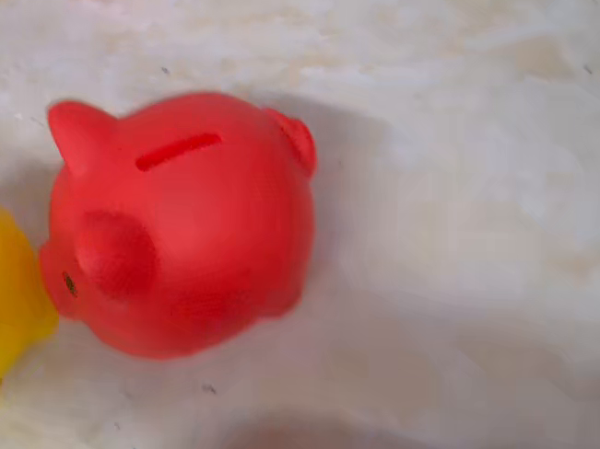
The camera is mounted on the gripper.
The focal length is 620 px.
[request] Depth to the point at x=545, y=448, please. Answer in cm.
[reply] Its depth is about 27.9 centimetres.
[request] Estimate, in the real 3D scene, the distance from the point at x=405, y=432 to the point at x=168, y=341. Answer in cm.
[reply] They're about 10.9 centimetres apart.
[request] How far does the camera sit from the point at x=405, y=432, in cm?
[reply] Close to 28.3 centimetres.
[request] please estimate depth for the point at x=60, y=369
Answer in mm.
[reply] That's 299 millimetres.
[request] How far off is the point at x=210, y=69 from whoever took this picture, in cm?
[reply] Somewhere near 38.6 centimetres.
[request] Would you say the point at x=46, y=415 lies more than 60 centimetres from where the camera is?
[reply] no
